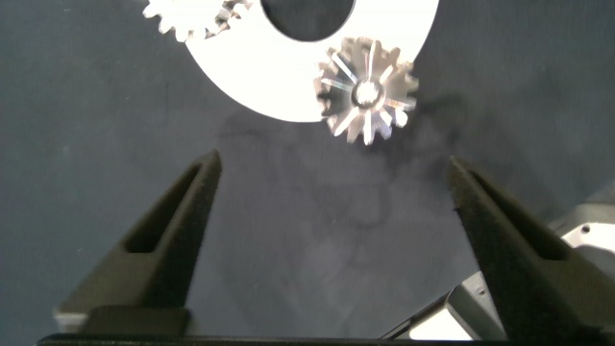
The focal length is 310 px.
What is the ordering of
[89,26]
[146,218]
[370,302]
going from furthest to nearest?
[370,302] → [89,26] → [146,218]

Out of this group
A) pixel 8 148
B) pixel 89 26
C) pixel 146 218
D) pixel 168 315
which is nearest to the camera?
pixel 168 315

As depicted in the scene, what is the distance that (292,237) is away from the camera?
0.786ft

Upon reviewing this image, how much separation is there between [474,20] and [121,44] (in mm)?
200

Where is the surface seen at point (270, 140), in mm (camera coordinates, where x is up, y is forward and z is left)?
(21, 203, 24)

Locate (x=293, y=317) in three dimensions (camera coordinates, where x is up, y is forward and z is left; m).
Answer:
(-0.130, 0.279, 0.012)

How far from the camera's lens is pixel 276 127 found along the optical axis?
0.654 feet

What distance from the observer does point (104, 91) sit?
0.593 ft

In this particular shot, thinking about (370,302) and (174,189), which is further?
(370,302)

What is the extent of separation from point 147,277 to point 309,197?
0.524 feet

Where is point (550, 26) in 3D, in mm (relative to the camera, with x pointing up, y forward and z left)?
(87, 184, -145)

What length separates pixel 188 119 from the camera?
192 millimetres

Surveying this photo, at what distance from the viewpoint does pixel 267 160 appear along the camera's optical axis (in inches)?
8.23

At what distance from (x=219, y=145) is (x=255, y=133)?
0.081 ft

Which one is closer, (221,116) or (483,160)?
(221,116)

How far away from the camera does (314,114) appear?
189 millimetres

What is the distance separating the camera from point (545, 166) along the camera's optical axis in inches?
9.01

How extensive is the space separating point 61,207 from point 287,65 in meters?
0.182

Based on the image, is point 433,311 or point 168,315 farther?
point 433,311

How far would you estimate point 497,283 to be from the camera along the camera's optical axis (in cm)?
9.2

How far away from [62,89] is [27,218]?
0.102m

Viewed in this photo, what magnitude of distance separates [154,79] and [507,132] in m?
0.232

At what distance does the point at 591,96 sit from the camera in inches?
8.13
